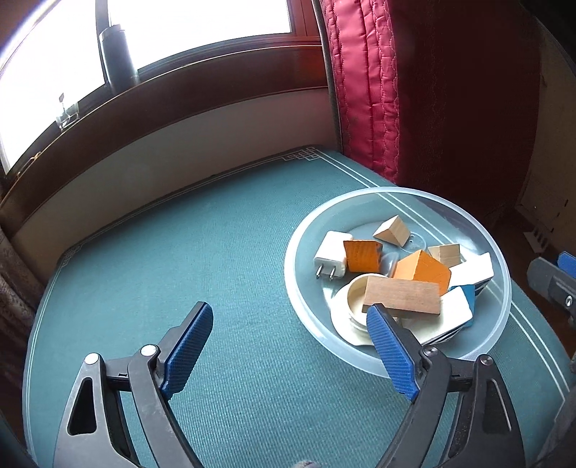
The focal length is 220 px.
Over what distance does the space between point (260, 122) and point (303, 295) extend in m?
0.414

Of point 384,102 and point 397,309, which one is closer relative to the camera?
point 397,309

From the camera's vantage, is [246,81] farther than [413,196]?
Yes

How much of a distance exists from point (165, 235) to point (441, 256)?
1.261 ft

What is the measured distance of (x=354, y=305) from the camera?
16.3cm

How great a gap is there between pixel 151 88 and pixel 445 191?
2.006ft

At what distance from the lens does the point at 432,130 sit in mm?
265

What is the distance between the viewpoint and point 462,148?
0.298 meters

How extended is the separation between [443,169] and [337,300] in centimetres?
33.2

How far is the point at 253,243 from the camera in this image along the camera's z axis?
27.5 centimetres

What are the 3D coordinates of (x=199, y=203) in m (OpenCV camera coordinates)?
(-0.163, -0.074, 0.381)

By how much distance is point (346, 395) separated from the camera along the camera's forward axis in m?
0.132

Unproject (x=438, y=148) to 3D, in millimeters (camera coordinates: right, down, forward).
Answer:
(255, -161, 288)

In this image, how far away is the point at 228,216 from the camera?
1.082 ft

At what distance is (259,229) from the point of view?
0.294m

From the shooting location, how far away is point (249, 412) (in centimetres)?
13.1

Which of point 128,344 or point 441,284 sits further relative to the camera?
point 128,344

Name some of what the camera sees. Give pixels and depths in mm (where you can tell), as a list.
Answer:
- tabletop [180, 259]: 274 mm
- quilted red curtain [363, 90]: 289 mm
- wood-framed window [202, 46]
